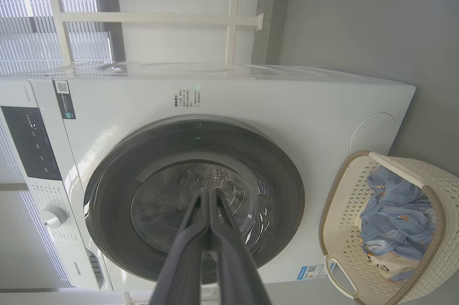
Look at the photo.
If you measured straight from the door to the knob with a ruler, what would you get, in mm? Answer: 517 mm
I'm about to grab the knob. How wide is it, in mm? Answer: 53 mm
